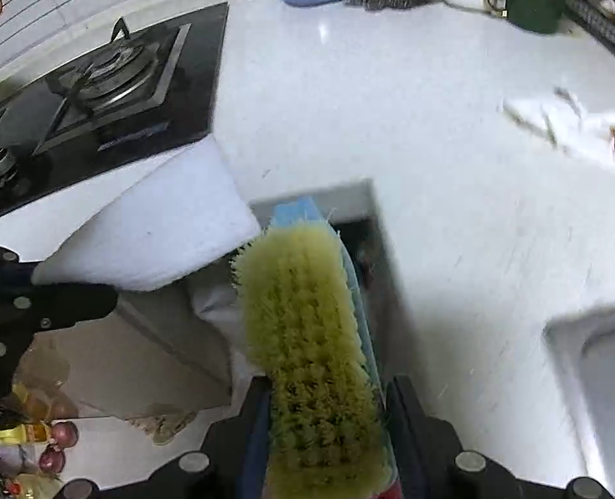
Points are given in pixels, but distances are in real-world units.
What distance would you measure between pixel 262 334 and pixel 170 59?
18.72 inches

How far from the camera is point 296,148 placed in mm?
350

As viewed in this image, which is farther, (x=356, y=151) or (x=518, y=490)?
(x=356, y=151)

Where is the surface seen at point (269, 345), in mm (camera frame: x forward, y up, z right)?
(118, -29, -12)

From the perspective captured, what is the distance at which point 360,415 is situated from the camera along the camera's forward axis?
0.343 feet

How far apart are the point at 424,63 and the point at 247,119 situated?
0.204 metres

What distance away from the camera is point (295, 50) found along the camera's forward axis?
44.1 cm

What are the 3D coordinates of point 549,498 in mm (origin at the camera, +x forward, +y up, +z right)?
(58, -51, 50)

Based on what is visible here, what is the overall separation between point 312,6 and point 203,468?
0.594m

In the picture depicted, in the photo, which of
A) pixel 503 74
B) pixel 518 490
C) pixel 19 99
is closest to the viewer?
pixel 518 490

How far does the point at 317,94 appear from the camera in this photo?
38.7cm

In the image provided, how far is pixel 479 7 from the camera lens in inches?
16.91

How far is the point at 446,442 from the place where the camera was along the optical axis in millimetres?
78

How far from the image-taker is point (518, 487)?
6.0 centimetres

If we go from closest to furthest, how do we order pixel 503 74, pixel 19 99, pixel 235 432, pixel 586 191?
pixel 235 432 → pixel 586 191 → pixel 503 74 → pixel 19 99

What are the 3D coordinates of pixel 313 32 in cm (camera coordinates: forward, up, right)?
(46.1, 28.8, 0.3)

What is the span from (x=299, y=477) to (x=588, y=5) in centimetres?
64.6

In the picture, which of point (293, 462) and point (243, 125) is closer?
point (293, 462)

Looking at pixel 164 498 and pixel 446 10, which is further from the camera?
pixel 446 10

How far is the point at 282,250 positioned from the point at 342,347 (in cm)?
3.9

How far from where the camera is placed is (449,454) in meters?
0.074

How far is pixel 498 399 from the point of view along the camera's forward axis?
0.216 meters
